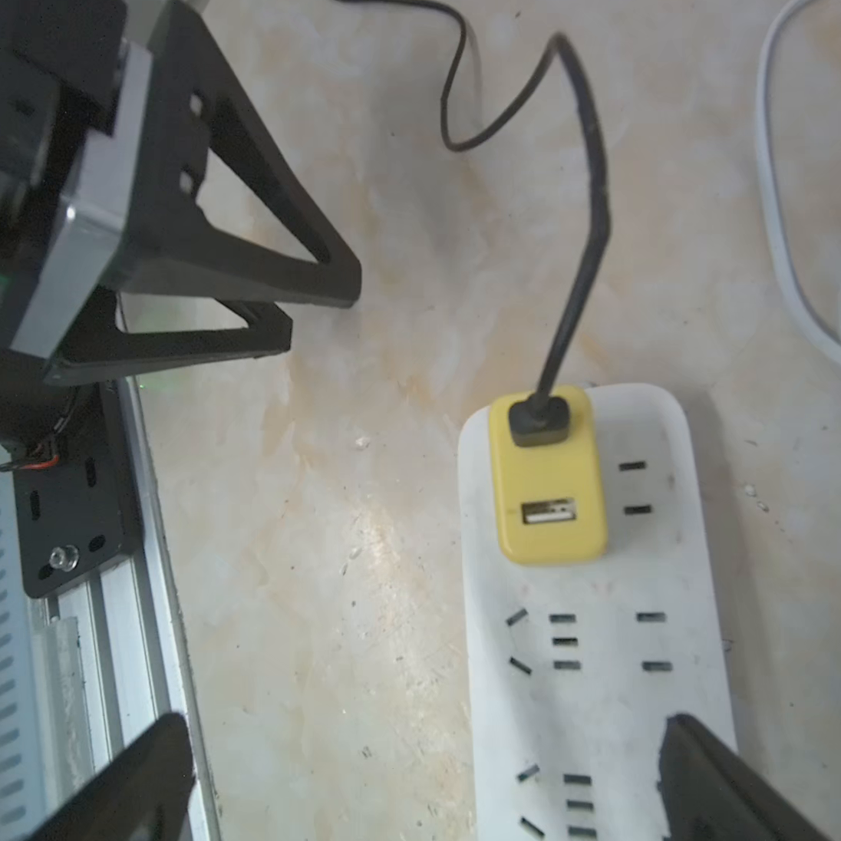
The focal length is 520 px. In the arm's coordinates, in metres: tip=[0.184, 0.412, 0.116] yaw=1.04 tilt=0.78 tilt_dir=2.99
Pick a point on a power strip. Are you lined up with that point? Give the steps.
Power strip: pixel (585, 656)
Where the gripper would land if lowered vertically: (512, 651)
Gap right in the picture ~ 0.023 m
Gap up in the picture ~ 0.000 m
Picture right, in the arm's axes = (cos(yaw), sin(yaw)) = (cos(1.04), sin(1.04)) = (0.506, 0.862)
Picture up, in the arm's axes = (-sin(yaw), cos(yaw)) = (-0.862, 0.506)
Move = gap right * picture right + gap up * picture up = 0.023 * (0.506, 0.862) + 0.000 * (-0.862, 0.506) = (0.012, 0.020) m
Goal = tip + move = (0.184, 0.412) + (0.012, 0.020) = (0.196, 0.432) m
Distance to move = sqrt(0.012**2 + 0.020**2) = 0.023 m
Lined up (within 0.02 m)? 0.023 >= 0.02, so no
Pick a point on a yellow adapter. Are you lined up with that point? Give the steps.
Yellow adapter: pixel (548, 490)
Where the gripper would land if lowered vertically: (512, 651)
Gap right in the picture ~ 0.020 m
Gap up in the picture ~ 0.041 m
Picture right, in the arm's axes = (cos(yaw), sin(yaw)) = (cos(1.04), sin(1.04)) = (0.506, 0.862)
Picture up, in the arm's axes = (-sin(yaw), cos(yaw)) = (-0.862, 0.506)
Move = gap right * picture right + gap up * picture up = 0.020 * (0.506, 0.862) + 0.041 * (-0.862, 0.506) = (-0.025, 0.038) m
Goal = tip + move = (0.184, 0.412) + (-0.025, 0.038) = (0.159, 0.450) m
Distance to move = sqrt((-0.025)**2 + 0.038**2) = 0.045 m
Lined up (within 0.02 m)? 0.045 >= 0.02, so no
